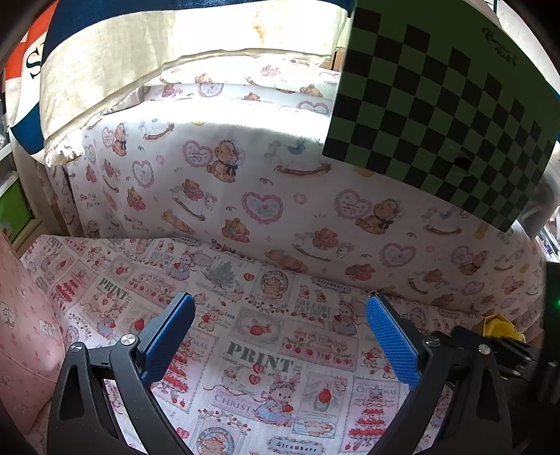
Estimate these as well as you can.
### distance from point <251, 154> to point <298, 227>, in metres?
Roughly 0.074m.

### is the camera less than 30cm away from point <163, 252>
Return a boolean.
True

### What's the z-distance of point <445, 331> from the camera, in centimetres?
Roughly 18.4cm.

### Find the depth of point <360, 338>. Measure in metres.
Roughly 0.180m.

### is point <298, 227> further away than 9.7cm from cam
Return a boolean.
True

